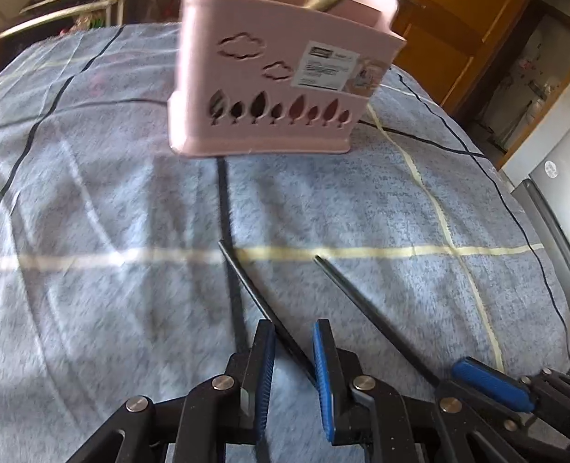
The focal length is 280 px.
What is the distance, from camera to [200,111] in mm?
163

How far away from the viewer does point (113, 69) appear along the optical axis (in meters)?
0.23

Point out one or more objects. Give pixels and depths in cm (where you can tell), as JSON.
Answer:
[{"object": "wooden door", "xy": [461, 1]}, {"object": "black chopstick", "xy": [253, 292], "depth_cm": 13.5}, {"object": "pink utensil holder", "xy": [272, 84], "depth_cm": 16.2}]

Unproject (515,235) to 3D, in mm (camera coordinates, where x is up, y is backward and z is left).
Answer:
(2, -245, -262)

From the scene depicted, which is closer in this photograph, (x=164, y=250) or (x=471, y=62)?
(x=164, y=250)

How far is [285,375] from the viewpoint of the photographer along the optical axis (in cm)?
11.5

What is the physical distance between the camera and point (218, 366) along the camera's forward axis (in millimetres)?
110

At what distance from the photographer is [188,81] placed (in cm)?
14.6

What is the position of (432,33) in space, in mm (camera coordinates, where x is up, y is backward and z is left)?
(1057, -1065, -745)

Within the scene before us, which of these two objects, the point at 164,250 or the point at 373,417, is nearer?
the point at 373,417

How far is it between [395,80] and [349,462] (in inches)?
20.98

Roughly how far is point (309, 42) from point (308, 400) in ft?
0.62

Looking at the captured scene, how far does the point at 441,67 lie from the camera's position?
1246mm

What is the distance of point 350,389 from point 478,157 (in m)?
0.40

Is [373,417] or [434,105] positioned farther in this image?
[434,105]

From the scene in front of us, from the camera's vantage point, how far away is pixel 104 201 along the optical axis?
14.0 centimetres

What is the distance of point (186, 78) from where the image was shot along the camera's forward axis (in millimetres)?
145

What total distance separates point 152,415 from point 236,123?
17.2 centimetres
